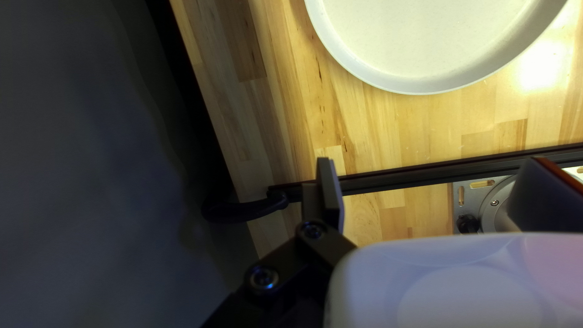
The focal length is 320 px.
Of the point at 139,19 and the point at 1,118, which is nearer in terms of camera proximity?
the point at 1,118

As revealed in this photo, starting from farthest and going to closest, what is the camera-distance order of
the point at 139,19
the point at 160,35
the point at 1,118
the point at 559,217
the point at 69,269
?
the point at 160,35, the point at 139,19, the point at 69,269, the point at 1,118, the point at 559,217

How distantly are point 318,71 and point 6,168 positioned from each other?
0.304 meters

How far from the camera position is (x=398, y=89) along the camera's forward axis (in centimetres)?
35.1

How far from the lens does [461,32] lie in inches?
12.98

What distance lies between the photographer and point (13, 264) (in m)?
0.262

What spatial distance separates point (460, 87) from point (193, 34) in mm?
296

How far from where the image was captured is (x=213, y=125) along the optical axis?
41.1cm

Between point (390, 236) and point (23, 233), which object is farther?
point (390, 236)

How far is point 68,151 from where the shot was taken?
322mm

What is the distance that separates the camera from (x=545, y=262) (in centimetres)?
7.2

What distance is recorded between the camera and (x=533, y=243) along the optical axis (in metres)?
0.077

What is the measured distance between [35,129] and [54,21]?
0.386 feet

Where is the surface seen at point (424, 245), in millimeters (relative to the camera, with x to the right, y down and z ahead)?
(32, 18, 77)

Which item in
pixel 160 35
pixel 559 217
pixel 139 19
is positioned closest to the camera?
pixel 559 217

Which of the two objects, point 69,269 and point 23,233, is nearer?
point 23,233

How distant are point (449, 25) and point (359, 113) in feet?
0.410

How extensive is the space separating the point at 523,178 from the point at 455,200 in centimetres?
30.2

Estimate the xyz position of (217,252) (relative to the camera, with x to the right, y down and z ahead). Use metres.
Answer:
(-0.126, 0.139, 0.557)

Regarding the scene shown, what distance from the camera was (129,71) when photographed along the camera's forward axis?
419mm

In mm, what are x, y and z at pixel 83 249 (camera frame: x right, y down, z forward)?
(-206, 77, 321)

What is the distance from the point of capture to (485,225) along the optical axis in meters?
0.424

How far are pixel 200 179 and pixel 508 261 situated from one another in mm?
507
